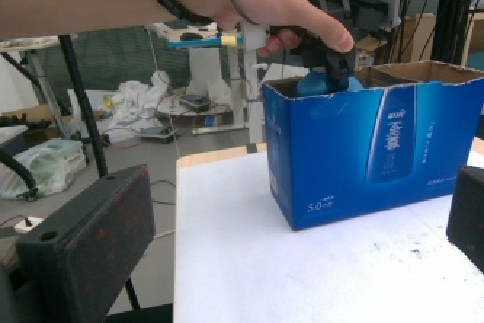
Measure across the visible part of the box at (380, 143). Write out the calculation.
Actual size ~ 21.7 cm
Edges: (370, 67), (390, 207)
Apparent size = sqrt((390 - 370)**2 + (207 - 67)**2) = 141 px
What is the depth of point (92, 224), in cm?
6.1
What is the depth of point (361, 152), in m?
0.397
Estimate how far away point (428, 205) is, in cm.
45.1
